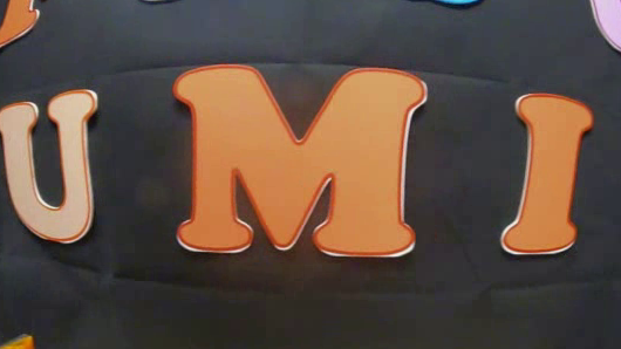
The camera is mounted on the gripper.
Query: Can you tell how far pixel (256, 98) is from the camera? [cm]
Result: That's 54 cm.
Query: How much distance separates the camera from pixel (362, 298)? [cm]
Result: Its depth is about 54 cm.
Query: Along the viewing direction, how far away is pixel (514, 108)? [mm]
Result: Depth: 520 mm.
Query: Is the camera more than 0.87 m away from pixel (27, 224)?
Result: No
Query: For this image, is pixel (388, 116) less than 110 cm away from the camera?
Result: Yes
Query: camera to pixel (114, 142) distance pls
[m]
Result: Approximately 0.56 m.
